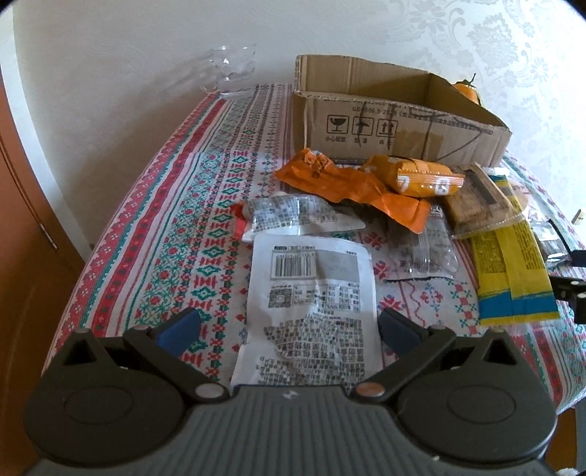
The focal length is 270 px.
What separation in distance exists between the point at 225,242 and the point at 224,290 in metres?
0.041

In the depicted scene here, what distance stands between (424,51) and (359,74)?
17.4 cm

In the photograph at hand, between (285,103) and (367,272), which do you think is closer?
(367,272)

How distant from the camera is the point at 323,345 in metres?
0.132

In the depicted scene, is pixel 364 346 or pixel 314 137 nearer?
pixel 364 346

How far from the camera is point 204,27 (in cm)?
36.9

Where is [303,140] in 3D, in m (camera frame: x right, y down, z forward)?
(0.013, -0.100, 0.246)

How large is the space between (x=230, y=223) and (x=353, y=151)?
5.53 inches

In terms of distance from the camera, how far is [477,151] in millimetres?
238

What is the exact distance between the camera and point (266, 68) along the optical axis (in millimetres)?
442

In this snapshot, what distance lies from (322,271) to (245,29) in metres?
0.477

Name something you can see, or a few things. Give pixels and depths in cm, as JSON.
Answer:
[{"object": "flat white foil pouch", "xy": [311, 304], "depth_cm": 15.0}]

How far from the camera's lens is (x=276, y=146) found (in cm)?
29.3

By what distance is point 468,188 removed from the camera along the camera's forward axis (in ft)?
0.650

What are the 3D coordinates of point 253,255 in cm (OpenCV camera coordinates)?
(-2.4, 0.6, 17.6)

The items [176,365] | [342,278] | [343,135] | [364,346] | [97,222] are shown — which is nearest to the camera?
[176,365]

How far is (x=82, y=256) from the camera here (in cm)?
75.0

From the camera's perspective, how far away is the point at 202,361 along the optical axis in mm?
133
